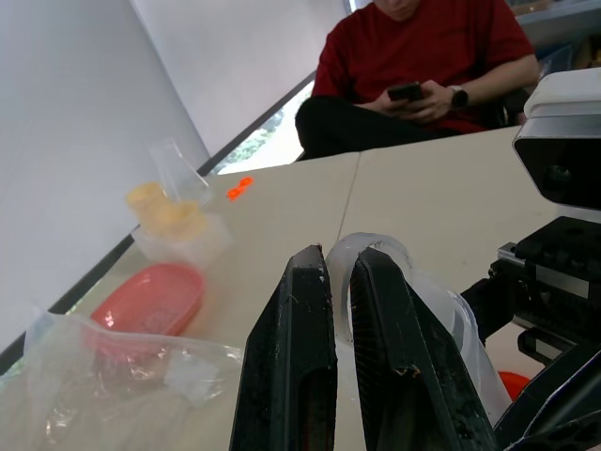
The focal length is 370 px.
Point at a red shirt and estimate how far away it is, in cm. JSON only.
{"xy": [419, 47], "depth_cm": 98.2}
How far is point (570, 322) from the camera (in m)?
0.143
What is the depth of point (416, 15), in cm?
96.9
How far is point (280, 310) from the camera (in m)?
0.070
